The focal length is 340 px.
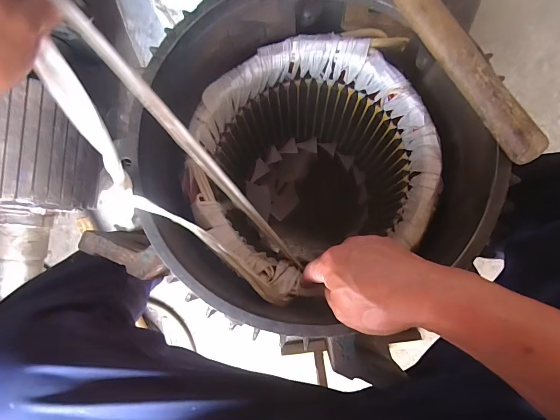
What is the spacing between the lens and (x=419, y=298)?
24.1 cm

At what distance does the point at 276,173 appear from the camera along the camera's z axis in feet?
2.50

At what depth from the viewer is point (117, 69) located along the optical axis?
27.4cm

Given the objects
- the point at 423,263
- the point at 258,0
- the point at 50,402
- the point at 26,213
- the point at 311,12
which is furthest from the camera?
the point at 26,213

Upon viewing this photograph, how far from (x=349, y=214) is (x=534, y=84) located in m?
0.49

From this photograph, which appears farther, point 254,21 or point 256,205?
point 256,205

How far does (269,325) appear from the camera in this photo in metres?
0.30

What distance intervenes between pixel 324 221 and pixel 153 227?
0.50 meters

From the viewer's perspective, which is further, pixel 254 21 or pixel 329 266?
pixel 254 21

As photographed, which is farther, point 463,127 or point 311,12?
point 311,12

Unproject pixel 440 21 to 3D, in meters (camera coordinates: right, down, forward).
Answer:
(0.135, -0.158, 0.290)

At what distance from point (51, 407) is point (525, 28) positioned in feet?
3.50

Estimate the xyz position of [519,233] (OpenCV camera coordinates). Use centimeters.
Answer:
(25.0, 2.5, 34.6)

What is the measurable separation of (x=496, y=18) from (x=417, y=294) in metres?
0.84

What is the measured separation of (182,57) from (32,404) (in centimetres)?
34.8

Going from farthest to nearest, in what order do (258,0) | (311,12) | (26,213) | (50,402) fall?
1. (26,213)
2. (311,12)
3. (258,0)
4. (50,402)

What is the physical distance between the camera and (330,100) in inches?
19.66

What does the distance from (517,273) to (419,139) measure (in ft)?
0.58

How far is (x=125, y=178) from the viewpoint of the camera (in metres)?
0.31

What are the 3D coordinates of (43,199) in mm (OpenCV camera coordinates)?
(-415, -17, 608)

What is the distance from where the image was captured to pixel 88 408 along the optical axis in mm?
298

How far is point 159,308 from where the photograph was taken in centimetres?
78.1

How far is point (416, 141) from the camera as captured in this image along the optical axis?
1.327 ft
